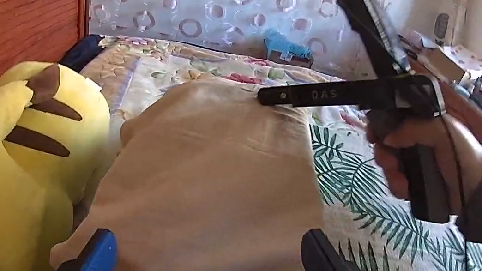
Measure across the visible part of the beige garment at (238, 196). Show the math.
Actual size: about 17.2 cm
Edges: (100, 182), (322, 205)
Apparent size = sqrt((322 - 100)^2 + (205 - 182)^2) = 223 px
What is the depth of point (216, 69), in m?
1.120
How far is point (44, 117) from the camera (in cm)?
33.9
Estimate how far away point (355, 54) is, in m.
1.889
